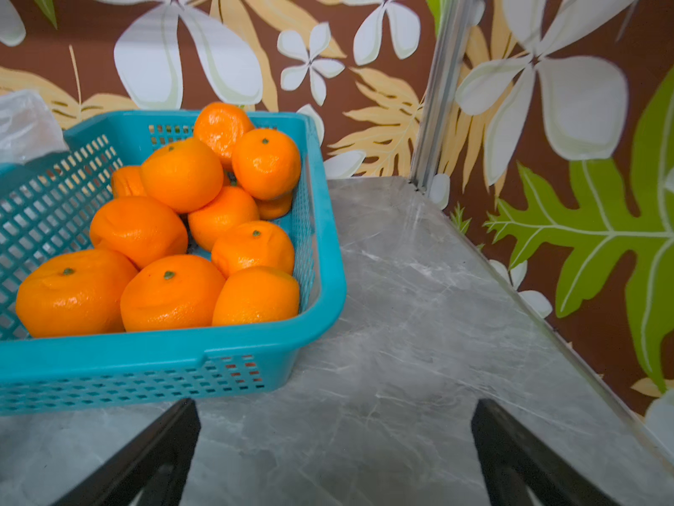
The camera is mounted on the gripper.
Question: Of the two sideways gaps around the teal plastic lattice basket at (17, 216), is the gap to the left border the smaller one?
Answer: yes

Question: Would swinging the camera left bring the teal plastic lattice basket at (17, 216) closer to the middle of the image?
Answer: yes

Question: If you stood in front of the camera looking at it, would the plastic bag at (5, 129) be on your left?
Answer: no

